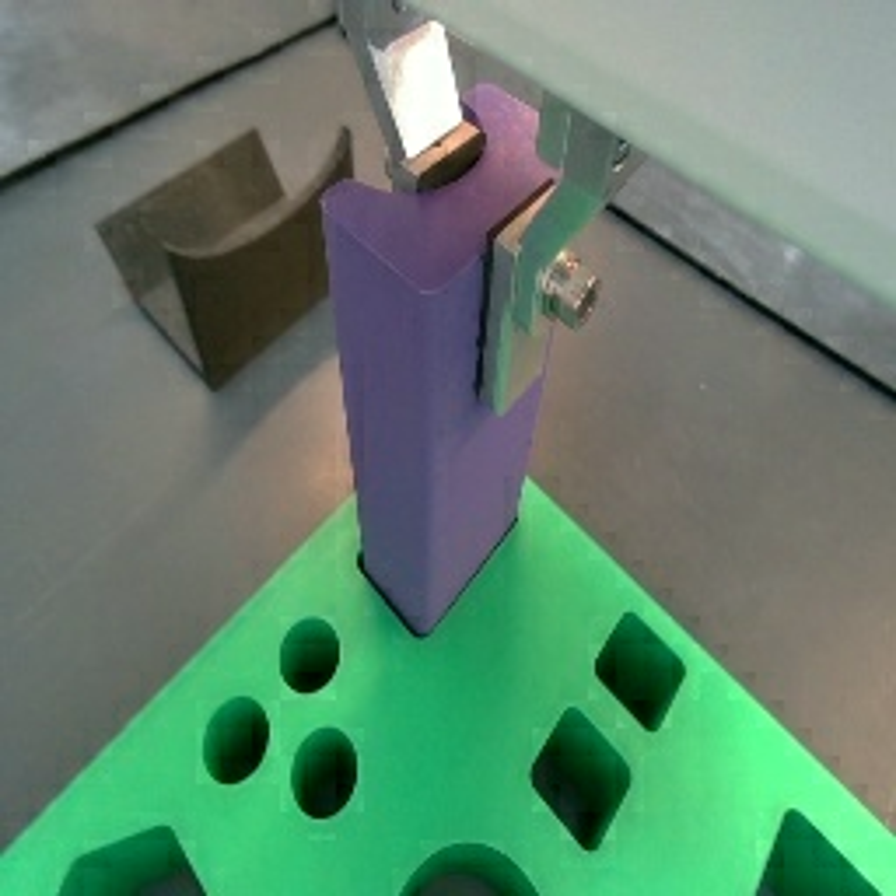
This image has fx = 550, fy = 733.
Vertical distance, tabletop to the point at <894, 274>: 20.5 centimeters
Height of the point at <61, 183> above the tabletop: 0.0 centimeters
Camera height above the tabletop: 24.0 centimeters
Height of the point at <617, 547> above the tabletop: 0.0 centimeters
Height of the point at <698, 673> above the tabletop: 4.9 centimeters
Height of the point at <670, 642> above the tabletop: 4.9 centimeters
